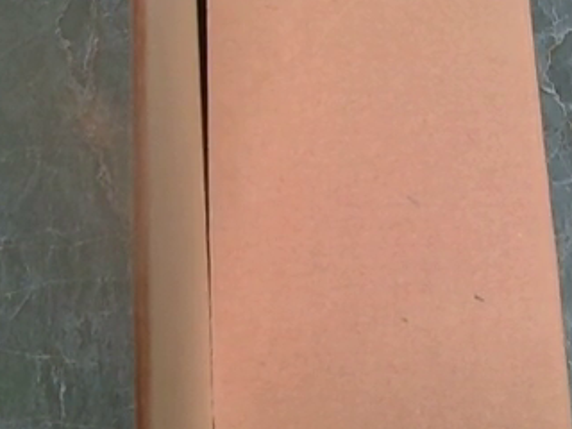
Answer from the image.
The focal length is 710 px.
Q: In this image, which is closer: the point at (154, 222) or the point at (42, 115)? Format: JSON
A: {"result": "point at (154, 222)"}
